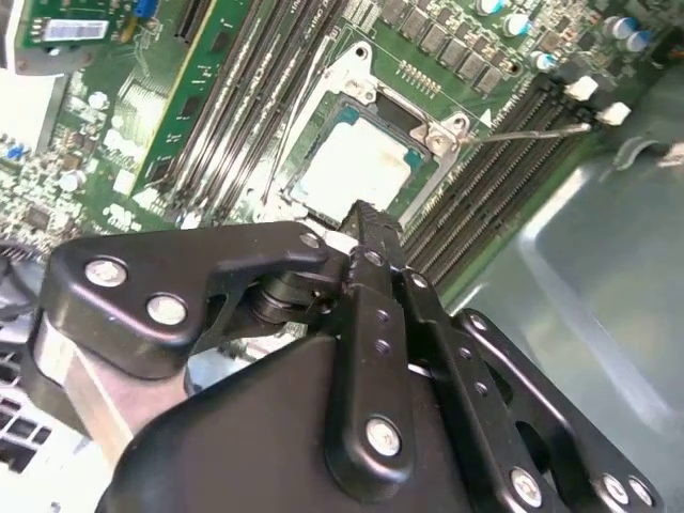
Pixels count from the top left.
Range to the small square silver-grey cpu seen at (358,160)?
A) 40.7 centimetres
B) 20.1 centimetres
B)

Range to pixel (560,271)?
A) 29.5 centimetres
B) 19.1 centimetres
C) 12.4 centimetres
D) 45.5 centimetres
B)

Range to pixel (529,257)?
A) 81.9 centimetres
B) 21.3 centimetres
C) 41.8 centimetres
B)

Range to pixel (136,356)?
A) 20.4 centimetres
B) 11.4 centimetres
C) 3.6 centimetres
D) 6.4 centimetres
D)

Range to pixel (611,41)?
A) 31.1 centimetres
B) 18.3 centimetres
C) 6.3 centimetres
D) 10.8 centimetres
B)

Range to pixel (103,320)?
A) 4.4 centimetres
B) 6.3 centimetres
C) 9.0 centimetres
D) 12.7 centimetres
B)

